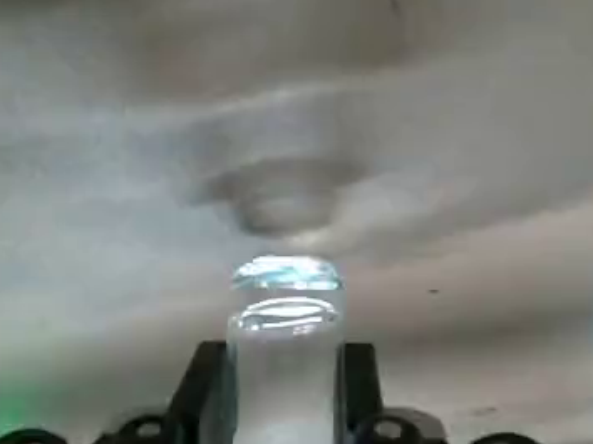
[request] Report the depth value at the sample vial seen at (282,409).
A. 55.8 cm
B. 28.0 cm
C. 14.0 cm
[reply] C.
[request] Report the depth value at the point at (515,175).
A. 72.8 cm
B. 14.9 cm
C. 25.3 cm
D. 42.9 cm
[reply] B.
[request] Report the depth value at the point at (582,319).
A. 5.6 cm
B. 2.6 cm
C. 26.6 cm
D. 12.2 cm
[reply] C.
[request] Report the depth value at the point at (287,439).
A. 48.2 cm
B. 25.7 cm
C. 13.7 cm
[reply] C.
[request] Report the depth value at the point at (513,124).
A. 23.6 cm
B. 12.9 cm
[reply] B.
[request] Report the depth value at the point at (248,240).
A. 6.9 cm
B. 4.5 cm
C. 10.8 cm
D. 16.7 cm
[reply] D.
